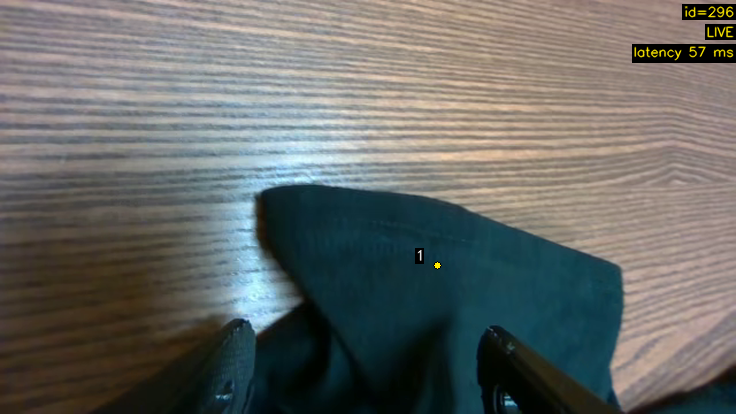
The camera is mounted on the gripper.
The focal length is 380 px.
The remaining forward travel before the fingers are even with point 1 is 4.4 centimeters.
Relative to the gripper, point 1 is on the right.
